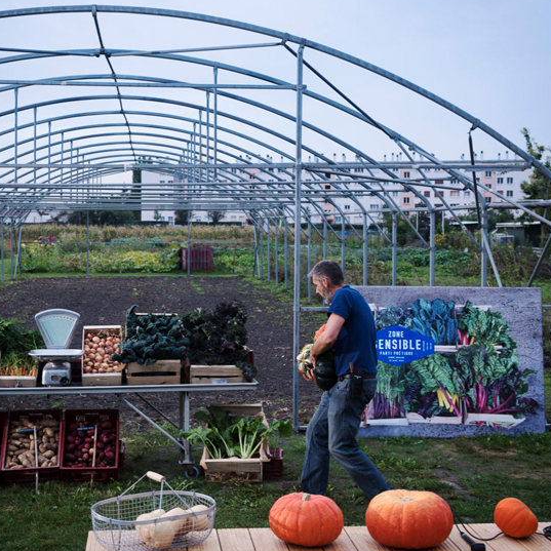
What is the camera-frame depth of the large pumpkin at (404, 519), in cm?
270.7
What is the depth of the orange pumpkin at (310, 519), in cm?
272.3
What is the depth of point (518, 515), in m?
2.789
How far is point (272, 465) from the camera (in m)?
6.066
